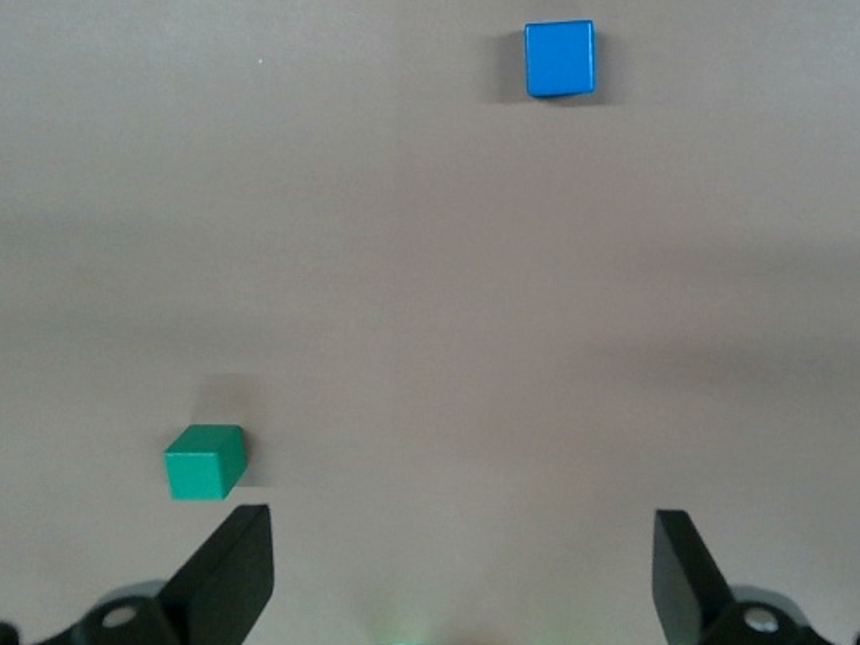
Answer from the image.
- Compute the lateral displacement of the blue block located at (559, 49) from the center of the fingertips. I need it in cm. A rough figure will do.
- Approximately 5 cm right.
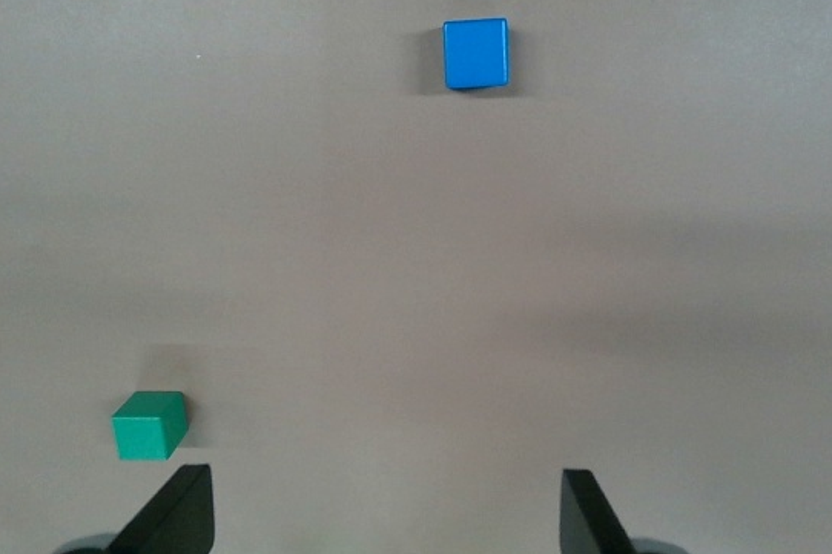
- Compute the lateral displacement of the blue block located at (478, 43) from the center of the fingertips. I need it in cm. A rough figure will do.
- Approximately 5 cm right.
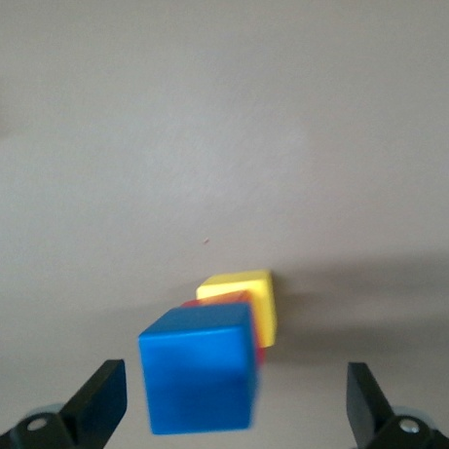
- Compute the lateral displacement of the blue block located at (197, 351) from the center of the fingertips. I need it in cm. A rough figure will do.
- Approximately 2 cm left.
